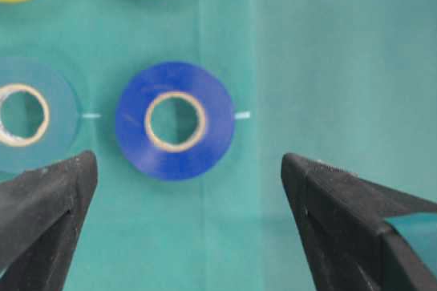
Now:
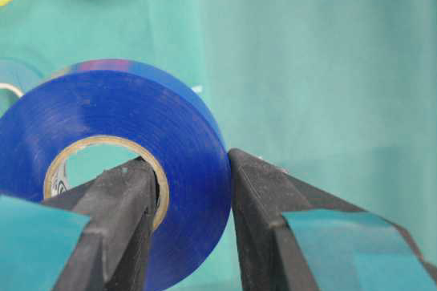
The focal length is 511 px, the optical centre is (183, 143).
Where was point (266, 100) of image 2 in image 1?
[322, 136]
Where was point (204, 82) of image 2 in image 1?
[253, 110]
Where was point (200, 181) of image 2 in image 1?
moved
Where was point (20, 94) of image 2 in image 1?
[42, 99]
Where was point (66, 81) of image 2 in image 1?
moved
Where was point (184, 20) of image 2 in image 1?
[237, 35]
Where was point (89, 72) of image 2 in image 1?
moved
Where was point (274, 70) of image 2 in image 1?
[333, 102]
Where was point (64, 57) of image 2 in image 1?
[97, 63]
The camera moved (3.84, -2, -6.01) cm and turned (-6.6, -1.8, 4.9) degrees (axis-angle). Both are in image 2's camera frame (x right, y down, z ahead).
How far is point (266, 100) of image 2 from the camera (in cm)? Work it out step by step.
Match in image 1: (322, 136)
Lens distortion: small
Corrected for the turn = (322, 136) rotated by (6.6, 1.8, -4.9) degrees = (337, 64)
Shift in x = 337 − 266 = 71 px
Pixels from centre = 337 − 183 = 154 px
Depth = (focal length × move right − pixels from centre × move ahead) / shift = (511 × 3.84 − 154 × (-6.01)) / 71 = (1962.24 − (-925.54)) / 71 = 2887.78 / 71 = 40.7 cm
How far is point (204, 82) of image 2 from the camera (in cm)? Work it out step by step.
Match in image 1: (253, 110)
Lens distortion: small
Corrected for the turn = (253, 110) rotated by (6.6, 1.8, -4.9) degrees = (265, 43)
Shift in x = 265 − 204 = 61 px
Pixels from centre = 265 − 183 = 82 px
Depth = (focal length × move right − pixels from centre × move ahead) / shift = (511 × 3.84 − 82 × (-6.01)) / 61 = (1962.24 − (-492.82)) / 61 = 2455.06 / 61 = 40.2 cm
